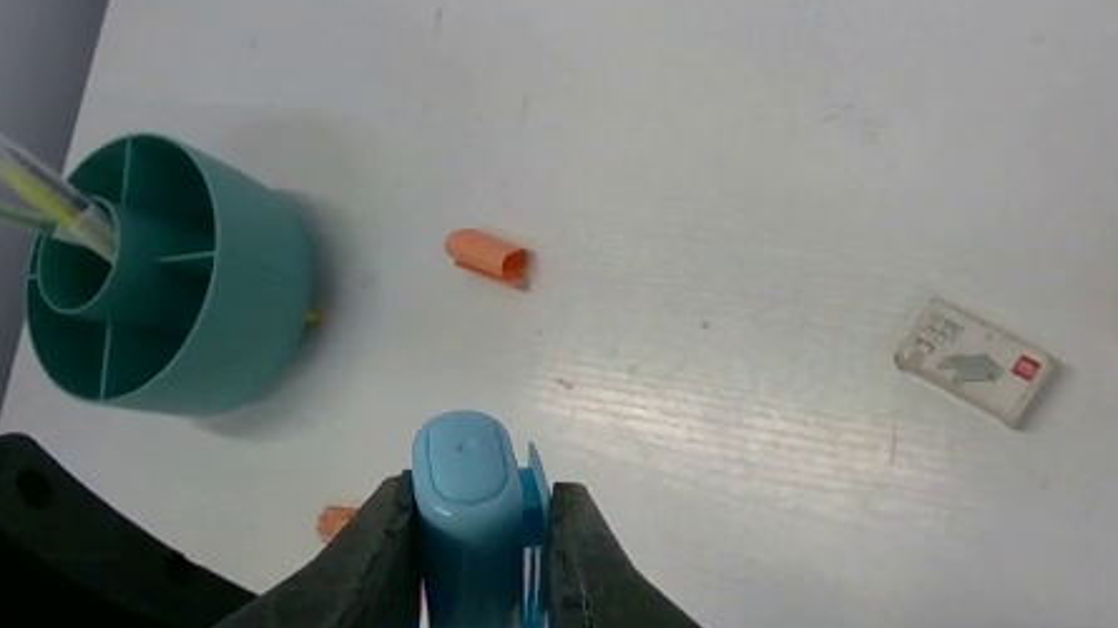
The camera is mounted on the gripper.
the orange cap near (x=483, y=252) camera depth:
51cm.
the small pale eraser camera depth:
40cm.
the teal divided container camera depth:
52cm.
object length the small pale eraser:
5cm.
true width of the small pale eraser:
3cm.
